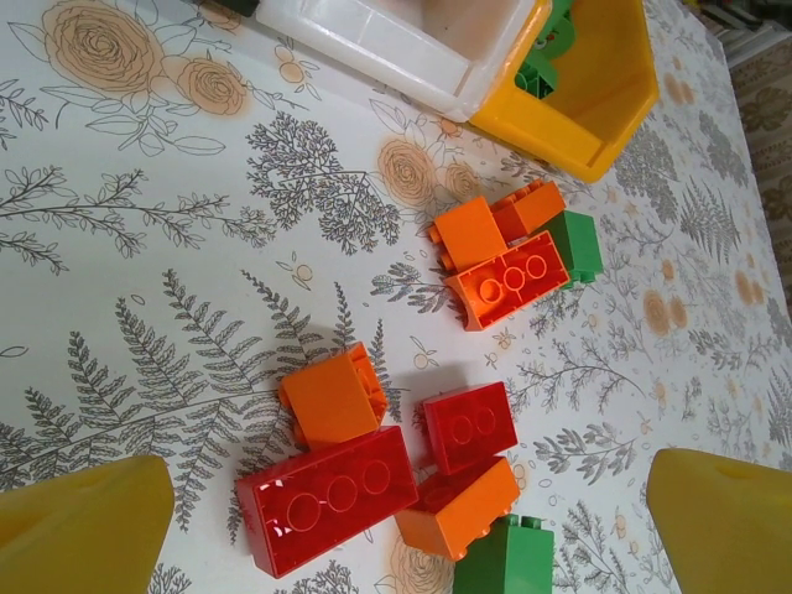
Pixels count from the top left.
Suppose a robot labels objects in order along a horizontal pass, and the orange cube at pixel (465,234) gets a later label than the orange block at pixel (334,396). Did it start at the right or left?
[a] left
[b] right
a
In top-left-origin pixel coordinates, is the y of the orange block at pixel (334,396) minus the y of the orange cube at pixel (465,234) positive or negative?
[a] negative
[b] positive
b
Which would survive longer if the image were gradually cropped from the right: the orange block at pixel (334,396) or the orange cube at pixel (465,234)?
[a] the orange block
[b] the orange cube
a
